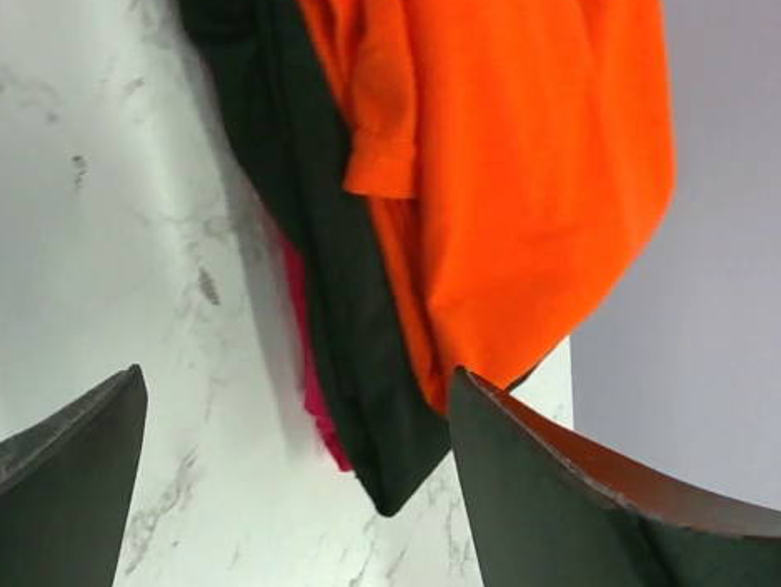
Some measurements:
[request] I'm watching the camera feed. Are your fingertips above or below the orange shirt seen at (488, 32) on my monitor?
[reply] Below
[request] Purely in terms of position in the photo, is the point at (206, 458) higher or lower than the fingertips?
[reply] Lower
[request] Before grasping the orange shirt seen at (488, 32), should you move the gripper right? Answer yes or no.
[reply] Yes
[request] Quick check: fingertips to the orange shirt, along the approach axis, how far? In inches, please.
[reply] 3.7 inches
